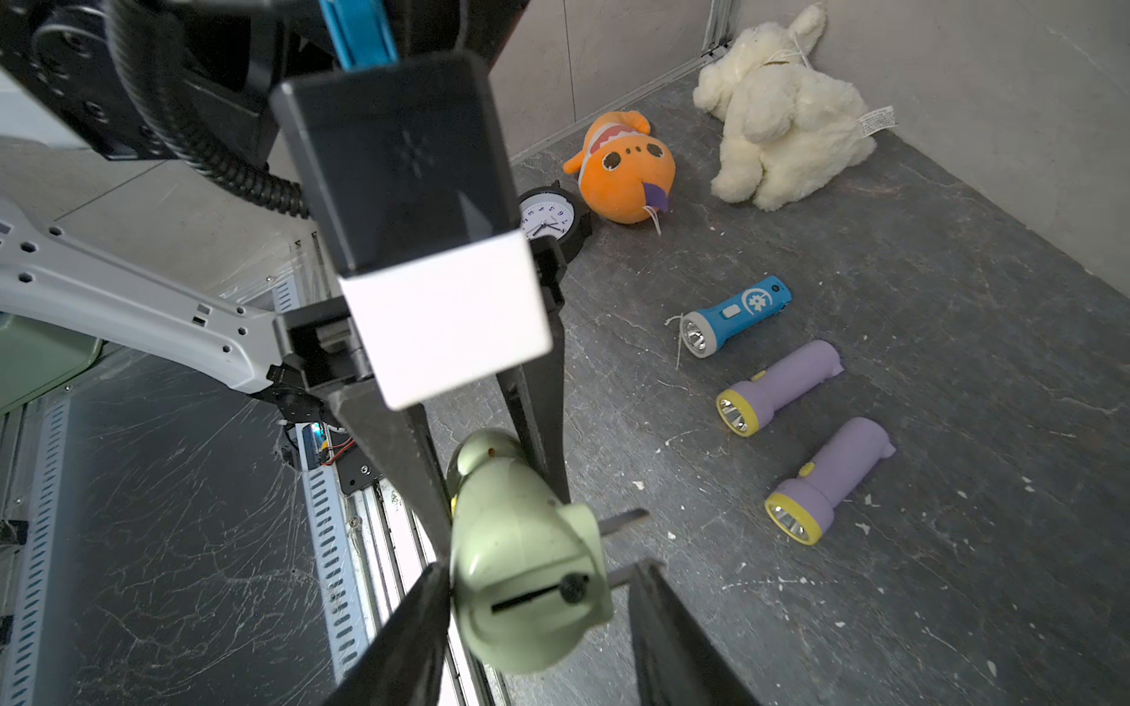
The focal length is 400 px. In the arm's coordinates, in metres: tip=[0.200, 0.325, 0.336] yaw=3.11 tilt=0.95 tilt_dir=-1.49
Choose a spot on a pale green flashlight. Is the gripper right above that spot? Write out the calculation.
Pale green flashlight: at (525, 550)
Where the gripper would land: (547, 579)
Error right in the picture ~ -0.005 m
Error up in the picture ~ 0.006 m
Picture right, in the arm's axes = (cos(yaw), sin(yaw)) = (cos(3.11), sin(3.11)) = (-1.000, 0.032)
Picture up, in the arm's axes = (-sin(yaw), cos(yaw)) = (-0.032, -1.000)
Move = error right * picture right + error up * picture up = -0.005 * (-1.000, 0.032) + 0.006 * (-0.032, -1.000) = (0.005, -0.006) m
New position = tip + move = (0.200, 0.325) + (0.005, -0.006) = (0.205, 0.319) m
Distance to move = sqrt(0.005**2 + (-0.006)**2) = 0.008 m
Lined up (within 0.02 m)? 0.008 < 0.02, so yes
